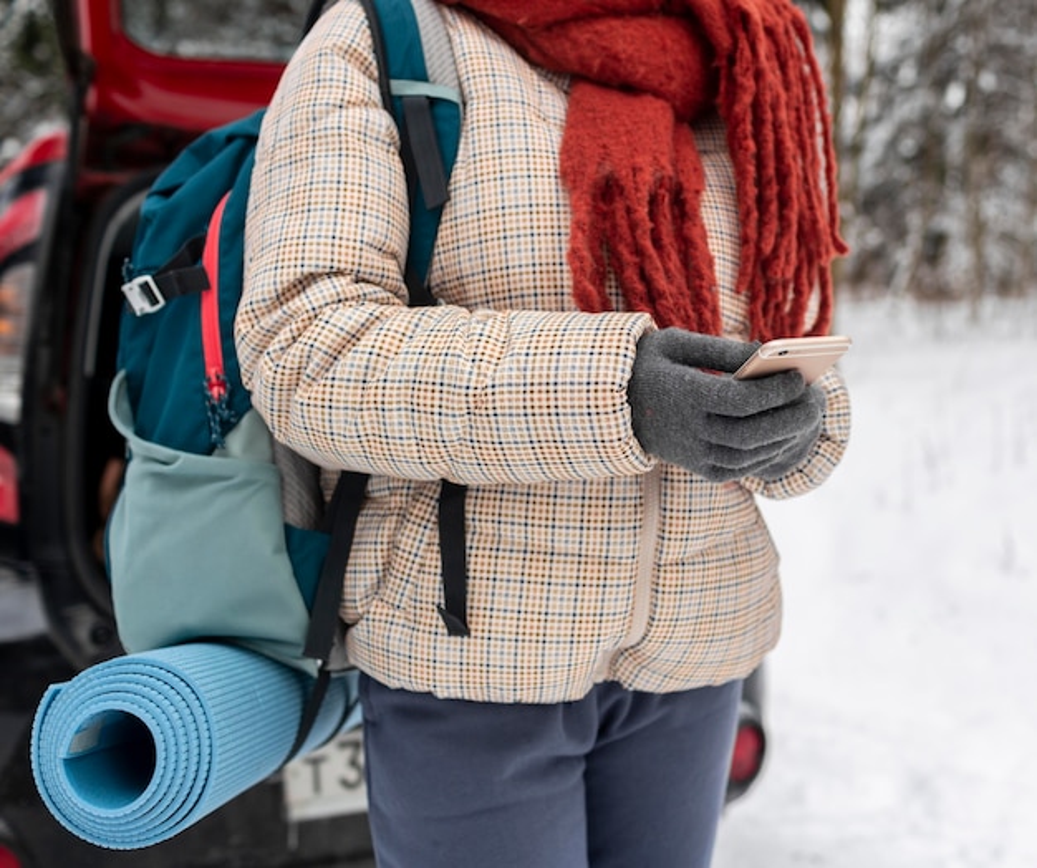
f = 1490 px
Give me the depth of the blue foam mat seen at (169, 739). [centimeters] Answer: 138.3 centimeters
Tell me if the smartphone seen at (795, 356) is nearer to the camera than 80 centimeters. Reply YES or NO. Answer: NO
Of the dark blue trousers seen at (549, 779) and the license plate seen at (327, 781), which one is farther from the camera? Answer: the license plate
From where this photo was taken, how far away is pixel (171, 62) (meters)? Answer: 2.514 meters
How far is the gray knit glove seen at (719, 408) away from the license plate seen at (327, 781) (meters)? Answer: 0.989 meters
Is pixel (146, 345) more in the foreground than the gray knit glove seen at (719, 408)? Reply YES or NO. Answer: NO
